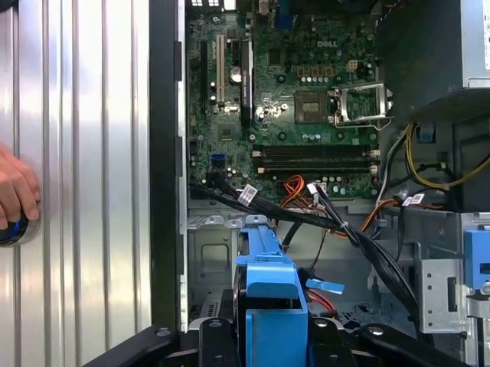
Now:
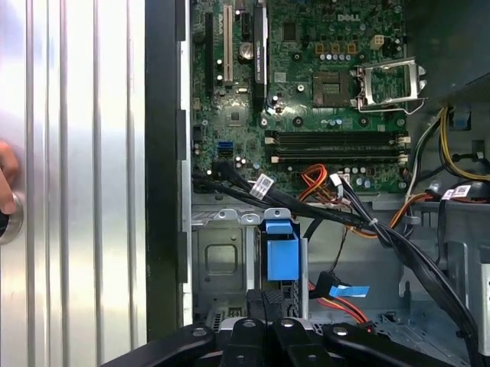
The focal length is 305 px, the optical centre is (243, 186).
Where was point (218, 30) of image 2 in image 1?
[212, 56]
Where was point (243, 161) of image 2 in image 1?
[234, 171]
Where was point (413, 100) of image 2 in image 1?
[382, 118]
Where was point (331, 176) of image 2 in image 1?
[308, 185]
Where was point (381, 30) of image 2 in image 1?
[356, 55]
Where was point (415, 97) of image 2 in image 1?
[383, 116]
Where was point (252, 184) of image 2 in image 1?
[239, 193]
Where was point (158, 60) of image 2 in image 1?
[160, 97]
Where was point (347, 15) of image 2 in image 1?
[325, 42]
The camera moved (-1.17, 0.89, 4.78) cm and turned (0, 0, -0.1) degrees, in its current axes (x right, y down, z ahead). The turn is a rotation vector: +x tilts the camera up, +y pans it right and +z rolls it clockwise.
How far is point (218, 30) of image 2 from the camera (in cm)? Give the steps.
Same point in image 1: (212, 56)
Lens distortion: small
With the camera's turn undone = (212, 56) rotated by (0, 0, 0.1) degrees = (212, 56)
Shift in y = 56 - 30 = 26 px
Pixels from centre = 56 - 186 = -130 px
Depth = (focal length * move down - pixels from centre * move ahead) / shift = (305 * 0.89 - (-130) * 4.78) / 26 = (271.45 - (-621.4)) / 26 = 892.85 / 26 = 34.3 cm
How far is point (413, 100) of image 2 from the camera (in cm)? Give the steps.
Same point in image 1: (382, 118)
Lens distortion: small
With the camera's turn undone = (382, 118) rotated by (0, 0, 0.1) degrees = (382, 118)
Shift in x = 382 - 413 = -31 px
Pixels from centre = 382 - 243 = 139 px
Depth = (focal length * move right - pixels from centre * move ahead) / shift = (305 * (-1.17) - 139 * 4.78) / (-31) = (-356.85 - 664.42) / (-31) = -1021.27 / (-31) = 32.9 cm
